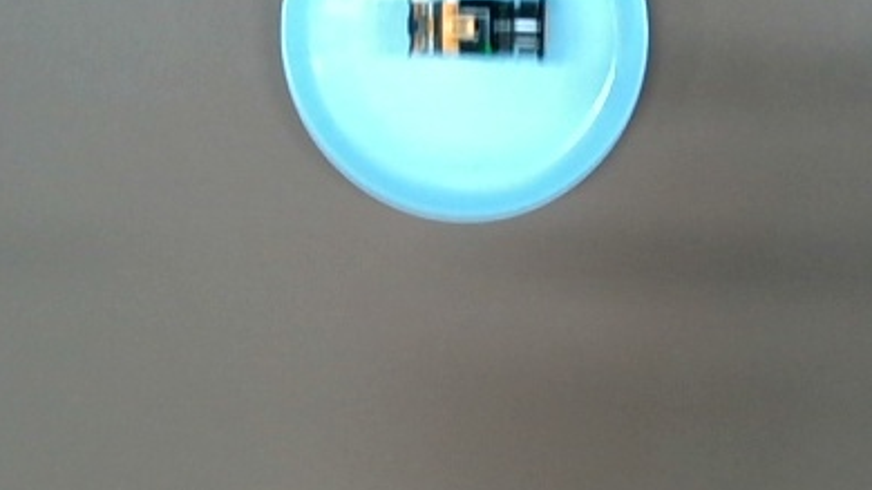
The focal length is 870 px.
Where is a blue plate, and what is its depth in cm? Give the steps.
Pixel: (466, 139)
Edges: (282, 32), (647, 32)
Span in pixels = 647 - 282 = 365 px
Actual span ≈ 18.5 cm
Distance = focal length · actual span / span in pixels = 870 · 18.5 / 365 = 44.1 cm
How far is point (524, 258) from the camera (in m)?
0.489
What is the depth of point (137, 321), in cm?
49.4
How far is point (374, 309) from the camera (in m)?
0.495
